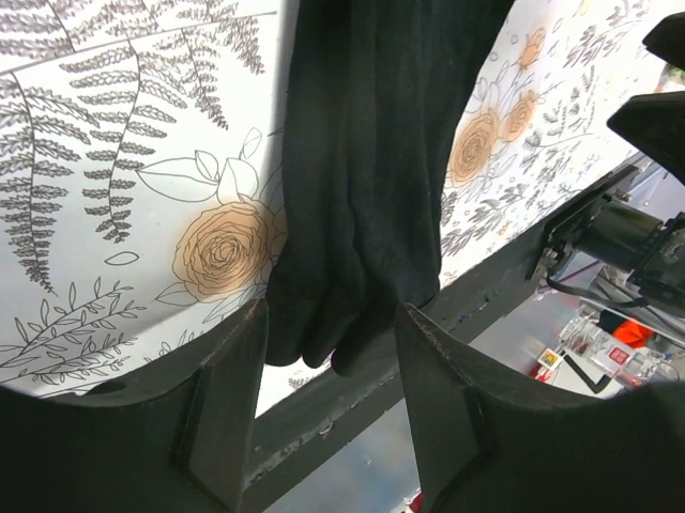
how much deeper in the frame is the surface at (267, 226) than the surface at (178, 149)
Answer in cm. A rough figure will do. 4
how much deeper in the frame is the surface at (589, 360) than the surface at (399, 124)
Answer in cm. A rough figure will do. 60
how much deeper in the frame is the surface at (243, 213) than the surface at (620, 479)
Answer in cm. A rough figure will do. 11
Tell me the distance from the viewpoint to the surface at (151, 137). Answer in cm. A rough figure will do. 11
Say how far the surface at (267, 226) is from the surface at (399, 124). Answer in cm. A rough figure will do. 6
